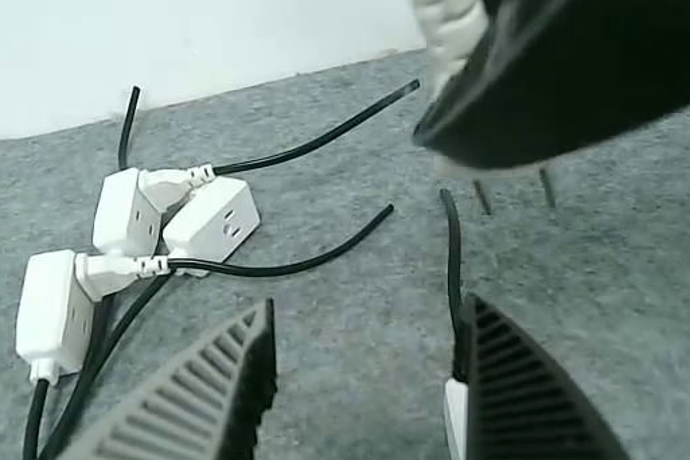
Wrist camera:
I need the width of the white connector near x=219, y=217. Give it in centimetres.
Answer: Roughly 3.3 cm.
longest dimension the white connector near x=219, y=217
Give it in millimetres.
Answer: Roughly 50 mm.
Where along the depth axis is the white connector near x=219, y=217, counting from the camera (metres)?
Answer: Roughly 0.299 m.
